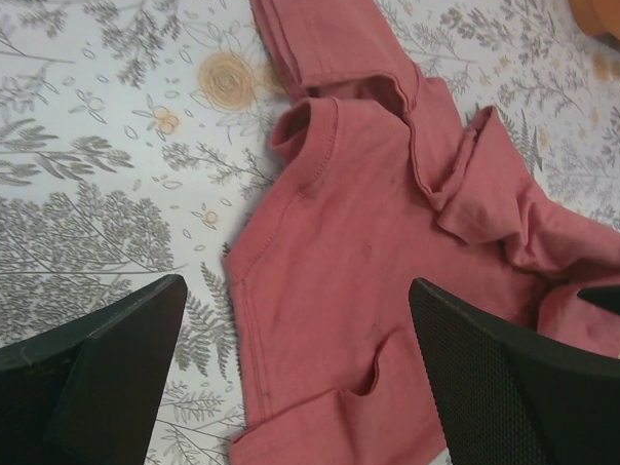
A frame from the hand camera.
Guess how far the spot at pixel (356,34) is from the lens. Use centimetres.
28.0 centimetres.

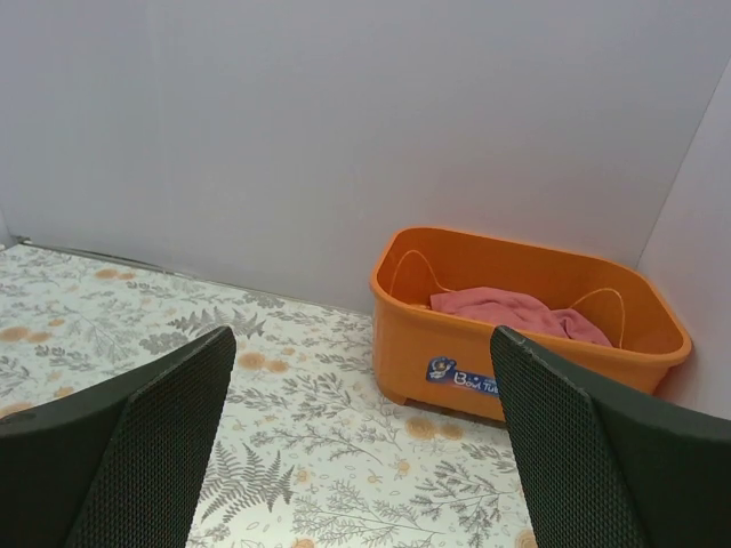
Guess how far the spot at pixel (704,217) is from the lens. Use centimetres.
54.5 centimetres.

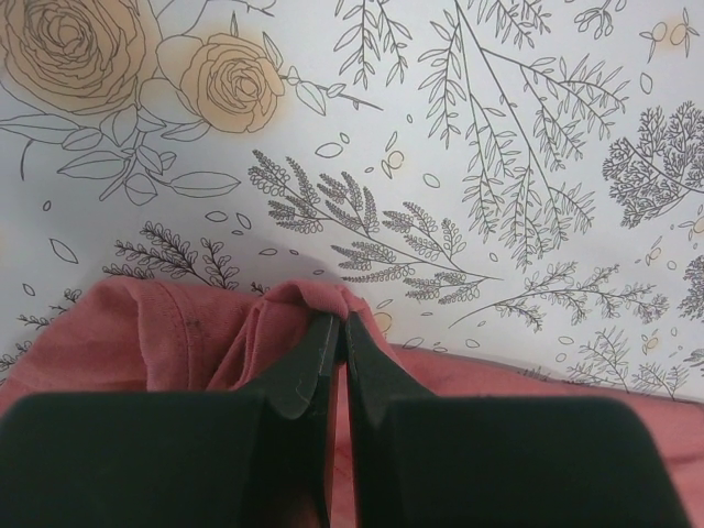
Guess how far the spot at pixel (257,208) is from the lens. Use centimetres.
14.1 centimetres.

